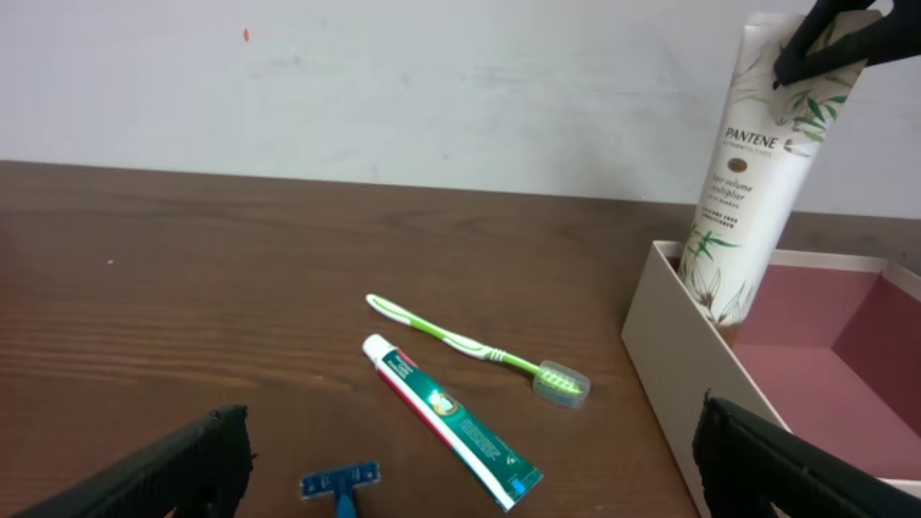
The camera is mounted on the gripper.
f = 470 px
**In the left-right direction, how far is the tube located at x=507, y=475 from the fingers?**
right by 0.026 m

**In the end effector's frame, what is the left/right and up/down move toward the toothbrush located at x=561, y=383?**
right by 0.068 m and down by 0.143 m

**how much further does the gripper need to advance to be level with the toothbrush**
0.177 m

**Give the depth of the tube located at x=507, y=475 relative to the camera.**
0.264 m

